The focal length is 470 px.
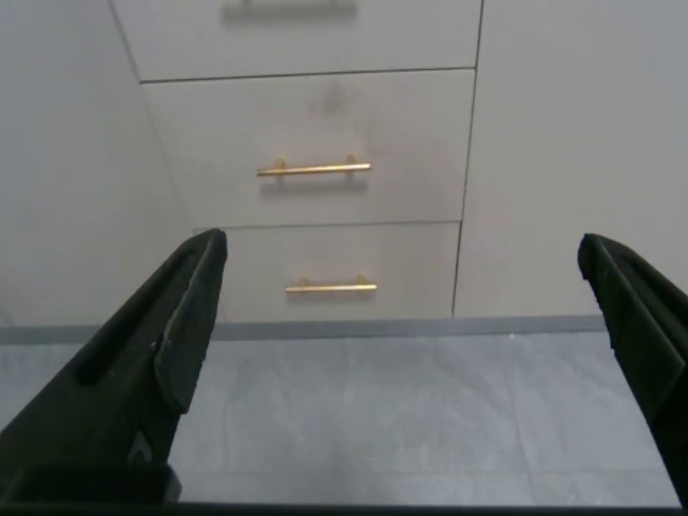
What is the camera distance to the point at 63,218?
74.9cm

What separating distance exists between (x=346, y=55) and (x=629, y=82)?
364 millimetres

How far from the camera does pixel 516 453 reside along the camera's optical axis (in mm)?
757

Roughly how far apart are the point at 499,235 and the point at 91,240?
66.3 centimetres

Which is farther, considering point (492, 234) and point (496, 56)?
point (492, 234)

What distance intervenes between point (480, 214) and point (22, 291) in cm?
82.5

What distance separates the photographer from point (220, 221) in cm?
73.6

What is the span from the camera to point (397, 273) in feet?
2.63

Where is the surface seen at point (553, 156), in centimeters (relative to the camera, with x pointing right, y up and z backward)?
(29.9, 14.4, -64.7)

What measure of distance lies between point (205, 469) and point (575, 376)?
672 millimetres

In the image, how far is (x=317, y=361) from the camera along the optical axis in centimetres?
91.4

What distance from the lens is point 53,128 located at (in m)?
0.64

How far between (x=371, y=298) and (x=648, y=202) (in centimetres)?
48.0

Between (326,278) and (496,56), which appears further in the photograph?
(326,278)

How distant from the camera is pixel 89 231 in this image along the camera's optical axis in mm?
766

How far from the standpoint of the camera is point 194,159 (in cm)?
66.4

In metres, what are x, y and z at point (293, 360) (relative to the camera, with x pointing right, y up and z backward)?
(-0.099, -0.200, -0.923)

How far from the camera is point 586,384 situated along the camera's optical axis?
2.685 feet

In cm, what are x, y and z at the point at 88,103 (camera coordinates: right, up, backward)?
(-32.5, 19.7, -61.2)

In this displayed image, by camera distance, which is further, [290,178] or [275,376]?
[275,376]

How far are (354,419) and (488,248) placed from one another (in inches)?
14.86
